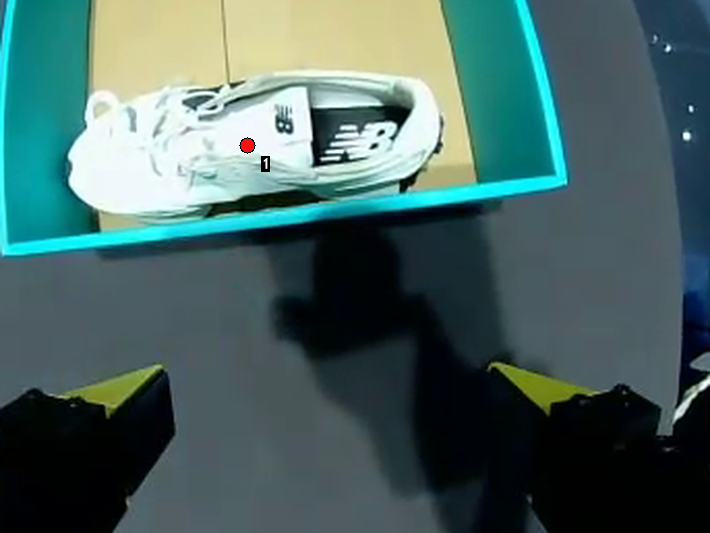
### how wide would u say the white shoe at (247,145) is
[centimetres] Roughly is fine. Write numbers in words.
eight centimetres

